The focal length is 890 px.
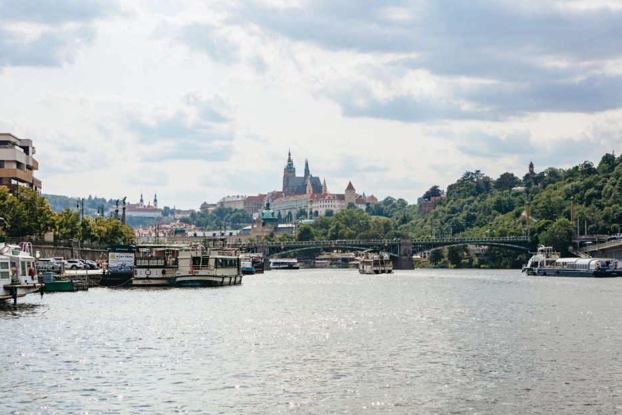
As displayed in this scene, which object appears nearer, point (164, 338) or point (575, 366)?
point (575, 366)

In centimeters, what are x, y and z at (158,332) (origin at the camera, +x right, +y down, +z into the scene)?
(-1013, 832, 5927)

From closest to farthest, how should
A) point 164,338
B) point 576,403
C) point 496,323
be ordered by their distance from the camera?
point 576,403, point 164,338, point 496,323

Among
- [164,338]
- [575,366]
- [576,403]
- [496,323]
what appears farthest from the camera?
[496,323]

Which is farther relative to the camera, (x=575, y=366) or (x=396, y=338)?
(x=396, y=338)

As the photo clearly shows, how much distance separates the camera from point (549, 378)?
41.3 m

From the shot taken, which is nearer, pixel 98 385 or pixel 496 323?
pixel 98 385

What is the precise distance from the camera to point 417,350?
5102cm

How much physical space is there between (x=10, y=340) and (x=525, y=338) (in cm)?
3149

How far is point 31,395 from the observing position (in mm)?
37210

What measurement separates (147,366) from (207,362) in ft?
11.1

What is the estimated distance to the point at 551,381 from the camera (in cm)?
4066

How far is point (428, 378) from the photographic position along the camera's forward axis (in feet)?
136

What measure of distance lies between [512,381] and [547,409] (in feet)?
18.5

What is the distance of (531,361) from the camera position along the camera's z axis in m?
46.3

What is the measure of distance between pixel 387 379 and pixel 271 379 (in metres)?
5.36

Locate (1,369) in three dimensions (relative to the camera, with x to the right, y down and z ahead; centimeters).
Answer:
(-1507, 785, 4333)

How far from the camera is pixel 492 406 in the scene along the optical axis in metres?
35.5

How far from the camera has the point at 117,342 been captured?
53554mm

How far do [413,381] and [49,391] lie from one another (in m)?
16.1

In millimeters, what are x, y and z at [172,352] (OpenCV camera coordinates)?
(-7729, 8086, 49842)

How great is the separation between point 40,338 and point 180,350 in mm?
9899

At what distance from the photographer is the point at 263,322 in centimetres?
6791
